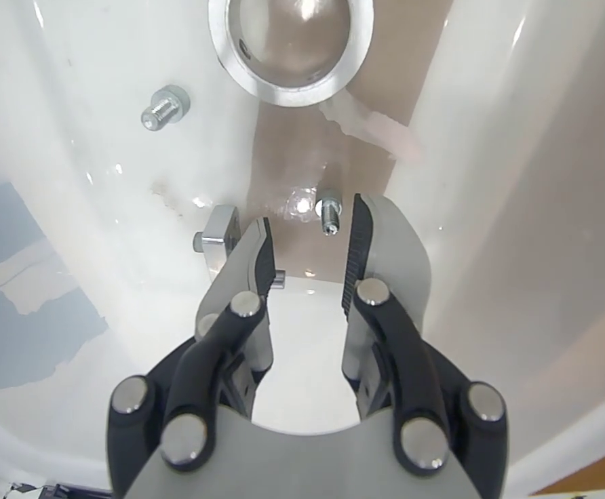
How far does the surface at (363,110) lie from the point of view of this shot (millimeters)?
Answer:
122 mm.
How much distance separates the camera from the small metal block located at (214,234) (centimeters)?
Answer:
14.2 cm.
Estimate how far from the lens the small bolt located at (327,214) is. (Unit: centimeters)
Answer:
14.6 cm.
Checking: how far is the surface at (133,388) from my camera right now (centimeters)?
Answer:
7.4 cm.
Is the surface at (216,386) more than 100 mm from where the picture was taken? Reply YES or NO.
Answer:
NO.
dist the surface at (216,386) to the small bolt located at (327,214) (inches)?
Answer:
3.6 in.
